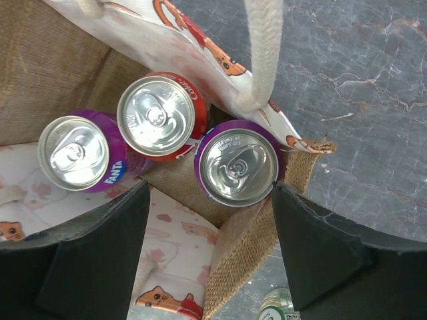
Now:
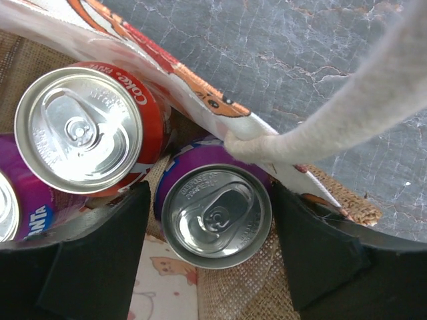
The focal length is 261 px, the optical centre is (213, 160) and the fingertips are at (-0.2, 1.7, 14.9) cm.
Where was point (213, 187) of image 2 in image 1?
[238, 146]
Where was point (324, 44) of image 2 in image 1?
[345, 55]
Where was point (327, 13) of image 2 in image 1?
[348, 29]
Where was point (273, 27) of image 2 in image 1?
[301, 41]
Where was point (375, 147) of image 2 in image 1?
[394, 144]
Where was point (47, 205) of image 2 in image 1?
[123, 161]
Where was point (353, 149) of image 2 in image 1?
[372, 144]
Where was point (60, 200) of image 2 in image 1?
[130, 160]
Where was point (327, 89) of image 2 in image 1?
[347, 92]
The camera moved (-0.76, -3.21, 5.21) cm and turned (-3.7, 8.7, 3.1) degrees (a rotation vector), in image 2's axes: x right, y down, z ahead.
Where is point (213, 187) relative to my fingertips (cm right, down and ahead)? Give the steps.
Match in image 1: (238, 146)
Lens distortion: small
With the camera's turn undone = (238, 146) rotated by (3.7, -8.7, -3.1) degrees = (197, 129)
Shift in y = 129 - 187 = -58 px
Pixels from centre = 129 - 160 = -31 px
Depth = (focal length * move down - pixels from centre * move ahead) / shift = (261 * (-3.21) - (-31) * 5.21) / (-58) = (-837.81 - (-161.51)) / (-58) = -676.3 / (-58) = 11.7 cm
Right of the camera = (x - centre x) * depth / focal length = (213 - 213) * 11.7 / 261 = 0.0 cm
Down from the camera = (y - centre y) * depth / focal length = (187 - 160) * 11.7 / 261 = 1.2 cm
From the fingertips = (right, down, depth) - fingertips = (0.0, 1.2, 11.7) - (-0.2, 1.7, 14.9) = (0.2, -0.5, -3.2) cm
Would the fingertips close on that exact spot? no
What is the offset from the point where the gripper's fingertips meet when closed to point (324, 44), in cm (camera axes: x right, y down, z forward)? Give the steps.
Match in image 1: (345, 55)
Lens distortion: small
With the camera's turn undone = (345, 55) rotated by (3.7, -8.7, -3.1) degrees = (295, 36)
Shift in x = 295 - 324 = -29 px
Pixels from centre = 295 - 213 = 82 px
Depth = (focal length * move right - pixels from centre * move ahead) / shift = (261 * (-0.76) - 82 * 5.21) / (-29) = (-198.36 - 427.22) / (-29) = -625.58 / (-29) = 21.6 cm
Right of the camera ~ 9.3 cm
Down from the camera ~ -9.8 cm
From the fingertips = (right, down, depth) - fingertips = (9.3, -9.8, 21.6) - (-0.2, 1.7, 14.9) = (9.5, -11.5, 6.7) cm
Would the fingertips close on that exact spot? no
